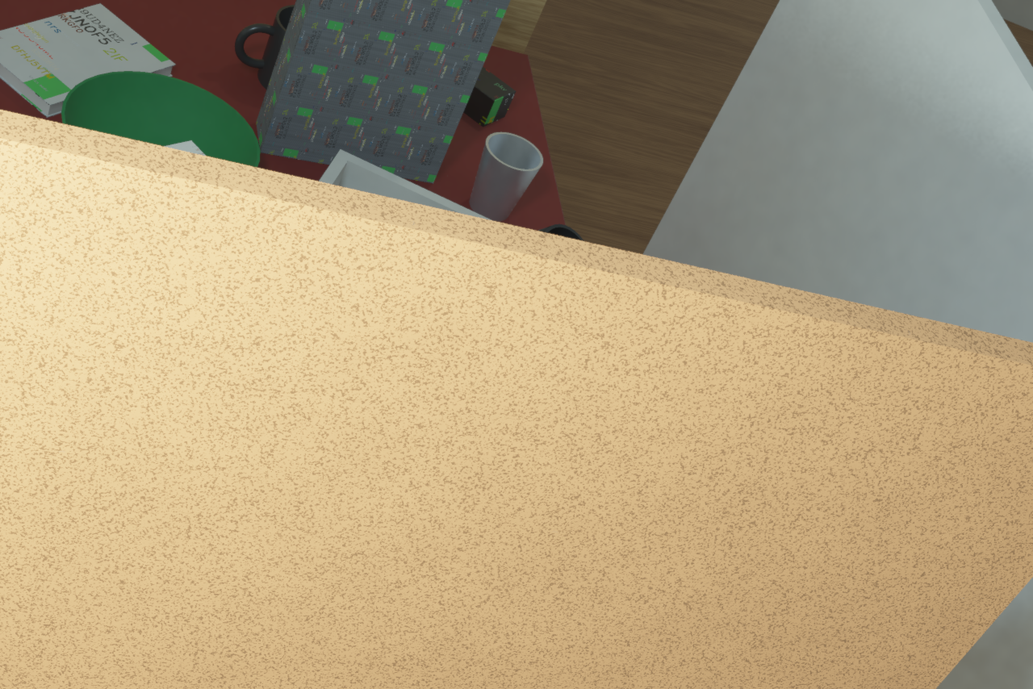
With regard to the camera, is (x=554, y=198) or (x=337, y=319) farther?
(x=554, y=198)

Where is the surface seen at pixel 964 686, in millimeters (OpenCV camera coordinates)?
(398, 303, 1476)

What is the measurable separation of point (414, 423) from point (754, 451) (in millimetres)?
185

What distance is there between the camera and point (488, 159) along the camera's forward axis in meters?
1.75

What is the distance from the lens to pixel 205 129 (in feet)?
5.50

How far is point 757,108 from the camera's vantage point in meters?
2.09

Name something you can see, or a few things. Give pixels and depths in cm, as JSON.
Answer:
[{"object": "book", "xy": [72, 55], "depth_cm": 171.0}]

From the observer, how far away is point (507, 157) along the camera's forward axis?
1.80m

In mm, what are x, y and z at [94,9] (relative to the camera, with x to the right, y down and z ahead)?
(-453, -360, 1785)

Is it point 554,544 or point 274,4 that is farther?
point 274,4

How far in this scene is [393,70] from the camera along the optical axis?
1.69m

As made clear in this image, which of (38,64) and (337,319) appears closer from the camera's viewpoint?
(337,319)

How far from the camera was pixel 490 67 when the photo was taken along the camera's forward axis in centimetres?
203.2

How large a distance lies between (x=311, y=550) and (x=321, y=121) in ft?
2.93

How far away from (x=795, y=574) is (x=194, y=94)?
0.94 metres

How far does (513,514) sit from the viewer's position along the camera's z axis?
2.950 ft

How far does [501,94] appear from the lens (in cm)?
191.7

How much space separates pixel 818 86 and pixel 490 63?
39.9 centimetres
